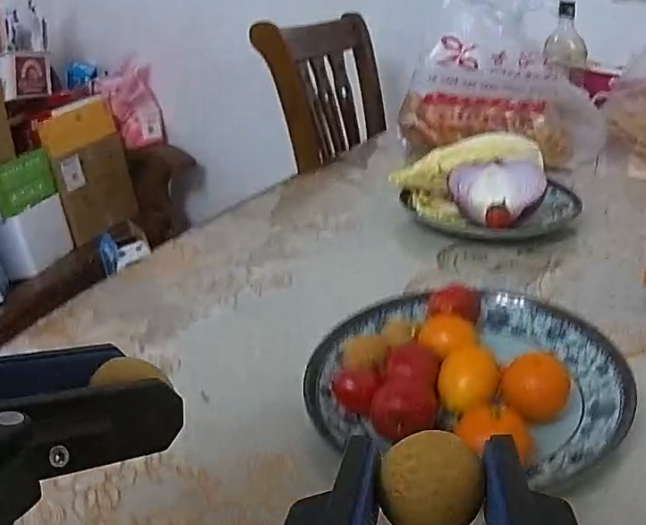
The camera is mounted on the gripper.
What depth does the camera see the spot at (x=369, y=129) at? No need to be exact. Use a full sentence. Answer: The estimated depth of the spot at (x=369, y=129) from the camera is 1.2 m.
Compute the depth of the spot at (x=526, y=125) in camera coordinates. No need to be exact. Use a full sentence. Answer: The z-distance from the camera to the spot at (x=526, y=125) is 0.6 m.
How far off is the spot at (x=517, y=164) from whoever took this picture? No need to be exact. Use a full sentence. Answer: The spot at (x=517, y=164) is at a depth of 0.5 m.
